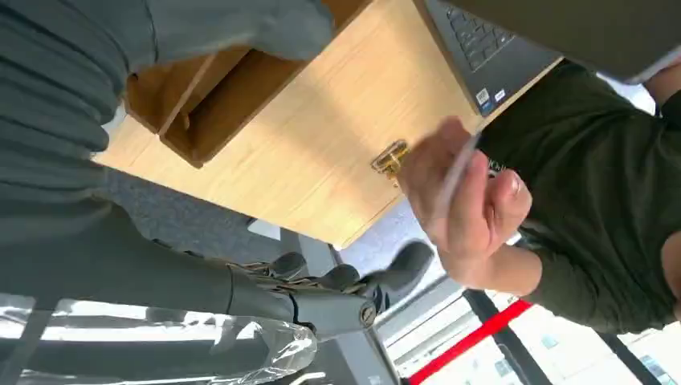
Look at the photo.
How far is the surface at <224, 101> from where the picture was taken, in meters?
Roughly 0.257 meters from the viewpoint.
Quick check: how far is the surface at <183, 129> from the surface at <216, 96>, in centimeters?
My estimate is 3.6 centimeters.
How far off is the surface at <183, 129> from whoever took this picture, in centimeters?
The depth is 26.3 centimeters.
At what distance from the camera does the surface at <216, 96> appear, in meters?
Roughly 0.270 meters from the viewpoint.
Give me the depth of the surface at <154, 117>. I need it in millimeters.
Roughly 233 millimeters from the viewpoint.
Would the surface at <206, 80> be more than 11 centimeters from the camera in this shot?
yes
